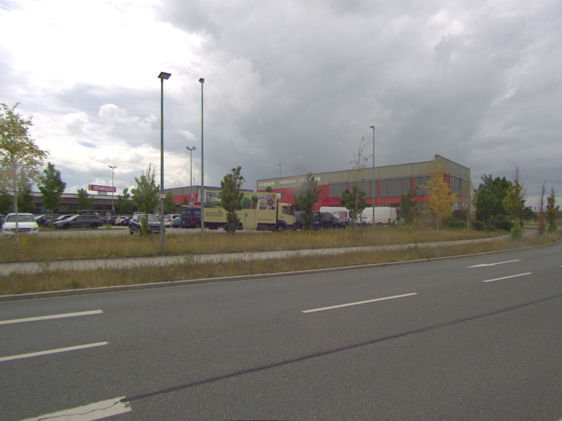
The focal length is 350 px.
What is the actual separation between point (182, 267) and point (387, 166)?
213 ft

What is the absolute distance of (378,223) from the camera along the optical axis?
38.4 m

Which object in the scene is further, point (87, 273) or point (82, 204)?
point (82, 204)

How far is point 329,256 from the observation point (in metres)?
13.9

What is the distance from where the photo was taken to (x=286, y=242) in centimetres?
1834

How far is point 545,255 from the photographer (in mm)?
15498

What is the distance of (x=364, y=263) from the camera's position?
12.2 meters

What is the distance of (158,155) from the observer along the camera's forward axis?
14.0 m

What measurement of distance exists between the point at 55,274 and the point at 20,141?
7.10m

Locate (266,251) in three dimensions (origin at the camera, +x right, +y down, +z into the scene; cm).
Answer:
(-67, 175, 1537)

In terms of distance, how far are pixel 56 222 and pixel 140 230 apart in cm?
1729

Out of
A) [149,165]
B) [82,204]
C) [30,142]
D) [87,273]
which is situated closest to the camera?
[87,273]

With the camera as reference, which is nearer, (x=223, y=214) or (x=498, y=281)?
(x=498, y=281)

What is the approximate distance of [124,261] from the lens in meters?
11.1

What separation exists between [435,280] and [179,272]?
668cm

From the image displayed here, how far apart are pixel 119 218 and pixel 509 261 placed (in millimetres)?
49217

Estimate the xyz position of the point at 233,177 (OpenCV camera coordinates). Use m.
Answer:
(-3.49, -2.29, 24.83)

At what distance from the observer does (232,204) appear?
24129mm

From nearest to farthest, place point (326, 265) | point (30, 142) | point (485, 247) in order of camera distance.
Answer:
point (326, 265) → point (30, 142) → point (485, 247)

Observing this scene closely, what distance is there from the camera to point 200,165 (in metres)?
23.6

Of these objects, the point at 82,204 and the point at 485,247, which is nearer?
the point at 485,247

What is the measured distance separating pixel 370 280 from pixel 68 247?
11032 millimetres

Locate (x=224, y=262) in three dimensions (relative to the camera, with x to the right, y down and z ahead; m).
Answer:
(-1.89, 1.67, 11.36)
